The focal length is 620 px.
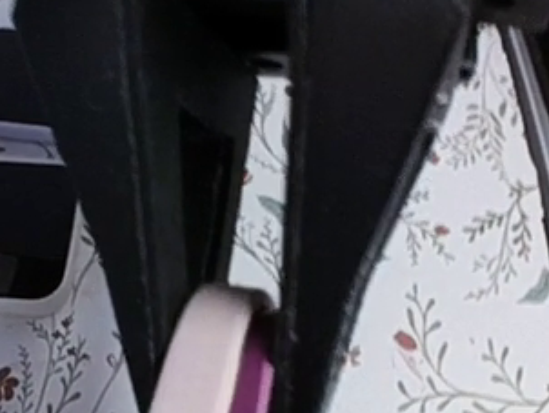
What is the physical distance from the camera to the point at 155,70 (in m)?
0.090

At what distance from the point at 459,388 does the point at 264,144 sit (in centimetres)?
14.8

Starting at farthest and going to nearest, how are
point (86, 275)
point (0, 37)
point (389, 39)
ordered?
point (0, 37)
point (86, 275)
point (389, 39)

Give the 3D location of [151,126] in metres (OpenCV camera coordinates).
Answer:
(-0.018, -0.012, 0.088)

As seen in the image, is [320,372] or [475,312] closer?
[320,372]

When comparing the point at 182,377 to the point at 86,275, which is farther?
the point at 86,275

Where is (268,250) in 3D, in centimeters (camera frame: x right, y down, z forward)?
(-0.3, 1.9, 27.5)

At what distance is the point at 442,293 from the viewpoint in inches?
10.66

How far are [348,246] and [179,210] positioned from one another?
3.0 centimetres

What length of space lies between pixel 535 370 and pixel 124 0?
241 mm

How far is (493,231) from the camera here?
0.961 ft

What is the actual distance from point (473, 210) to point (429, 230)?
0.094 ft

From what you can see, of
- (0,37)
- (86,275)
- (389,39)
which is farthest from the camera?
(0,37)

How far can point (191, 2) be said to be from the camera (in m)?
0.100

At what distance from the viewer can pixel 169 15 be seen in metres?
0.095

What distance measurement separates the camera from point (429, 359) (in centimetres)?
25.3

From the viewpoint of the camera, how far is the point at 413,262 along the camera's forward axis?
27.8 centimetres

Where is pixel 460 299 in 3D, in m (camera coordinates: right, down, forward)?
(0.085, 0.041, 0.270)

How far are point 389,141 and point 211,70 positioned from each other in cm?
4.7

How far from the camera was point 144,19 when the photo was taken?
86 mm

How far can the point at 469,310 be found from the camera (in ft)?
0.878

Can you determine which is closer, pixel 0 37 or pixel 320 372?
pixel 320 372

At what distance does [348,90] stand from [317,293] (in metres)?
0.028
